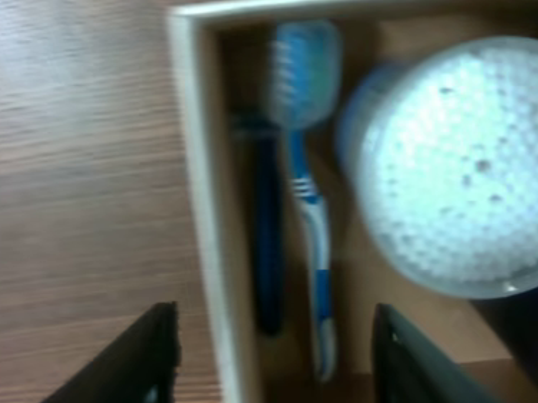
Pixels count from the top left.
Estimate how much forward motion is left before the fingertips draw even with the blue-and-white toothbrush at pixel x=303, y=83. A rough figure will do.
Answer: 0.09 m in the pointing direction.
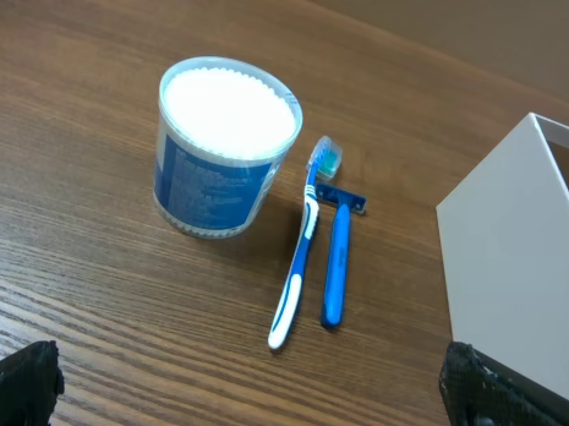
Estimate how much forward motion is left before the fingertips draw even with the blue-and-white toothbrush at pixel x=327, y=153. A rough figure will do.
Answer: 0.25 m in the pointing direction.
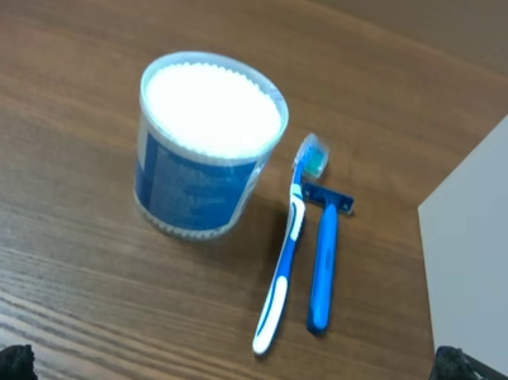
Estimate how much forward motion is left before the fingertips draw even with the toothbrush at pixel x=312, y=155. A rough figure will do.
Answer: 0.25 m in the pointing direction.
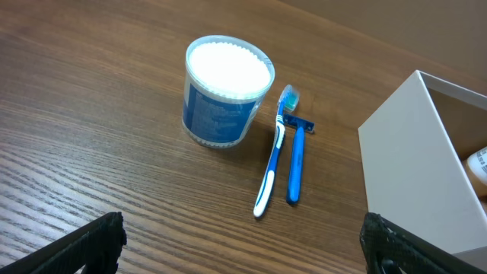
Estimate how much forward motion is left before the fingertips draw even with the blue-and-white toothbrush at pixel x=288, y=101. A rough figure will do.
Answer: 0.24 m in the pointing direction.
